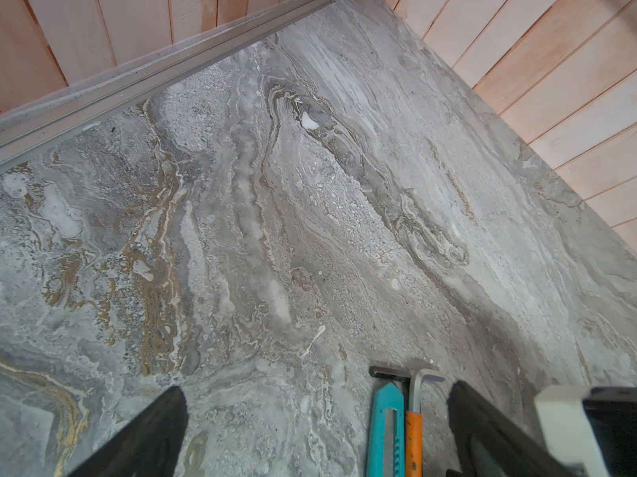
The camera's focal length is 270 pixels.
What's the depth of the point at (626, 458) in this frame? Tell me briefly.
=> From where the picture was taken, the point at (626, 458) is about 0.115 m away.
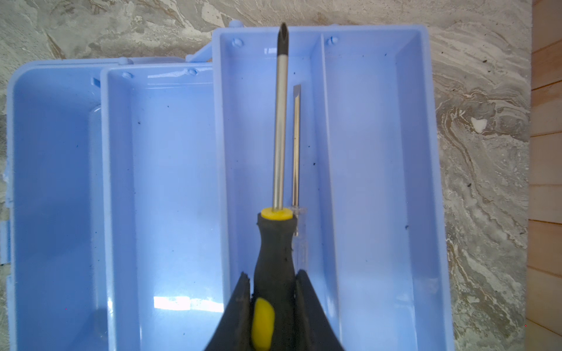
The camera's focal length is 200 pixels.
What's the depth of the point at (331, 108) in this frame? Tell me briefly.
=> From where the picture was taken, the point at (331, 108) is about 0.129 m away.
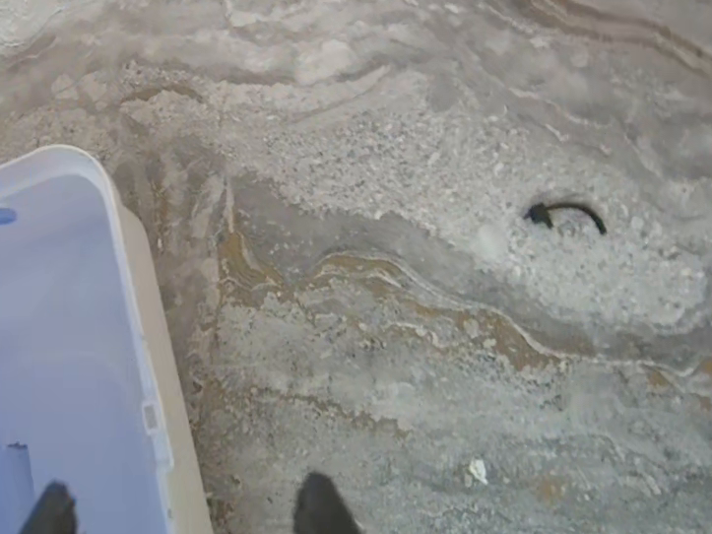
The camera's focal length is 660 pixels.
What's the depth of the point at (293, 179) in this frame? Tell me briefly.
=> From where the picture was taken, the point at (293, 179) is about 0.270 m away.
